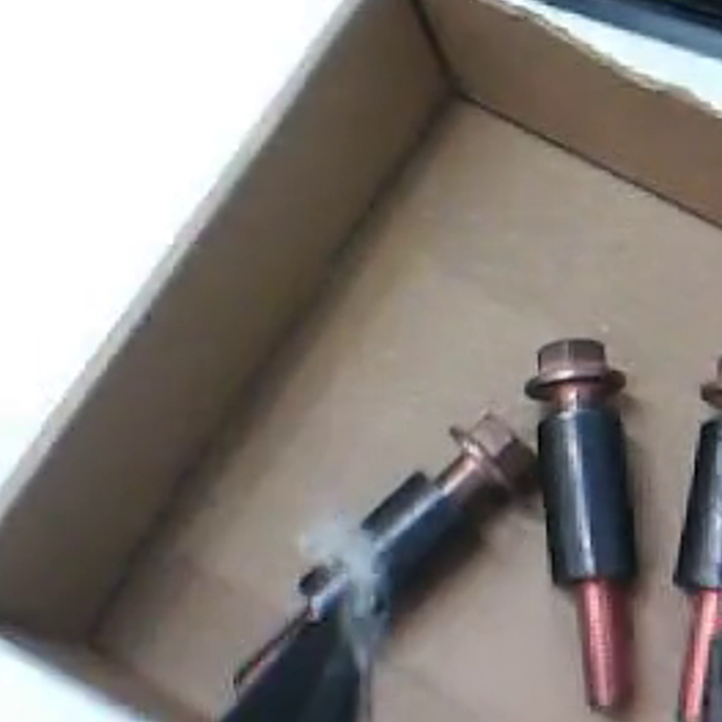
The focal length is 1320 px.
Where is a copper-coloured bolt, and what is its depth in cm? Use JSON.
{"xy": [588, 522], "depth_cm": 27.2}
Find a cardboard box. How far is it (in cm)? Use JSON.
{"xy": [459, 193], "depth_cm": 31.4}
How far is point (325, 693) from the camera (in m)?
0.098
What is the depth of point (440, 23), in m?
0.289
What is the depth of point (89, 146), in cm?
32.9
